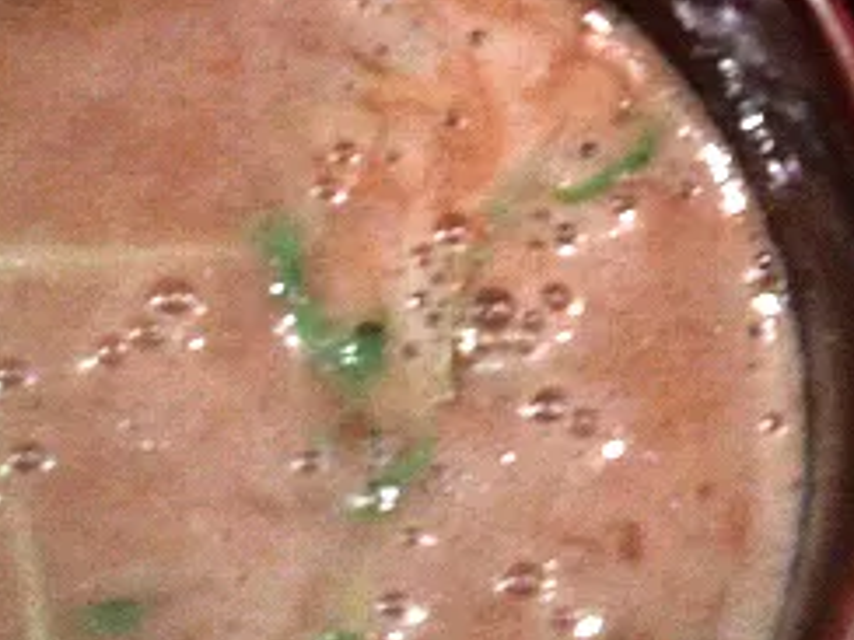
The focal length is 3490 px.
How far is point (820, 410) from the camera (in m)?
0.35
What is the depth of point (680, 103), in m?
0.37
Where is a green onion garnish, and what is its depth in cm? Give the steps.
Pixel: (313, 316)
Edges: (260, 225), (365, 386)
Size in pixels = √((365 - 260)² + (386 - 225)²) = 192 px
Physical size ≈ 1.9 cm
Depth = focal length · physical size / size in pixels = 3490 · 1.9 / 192 = 34.5 cm
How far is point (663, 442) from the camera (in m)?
0.34
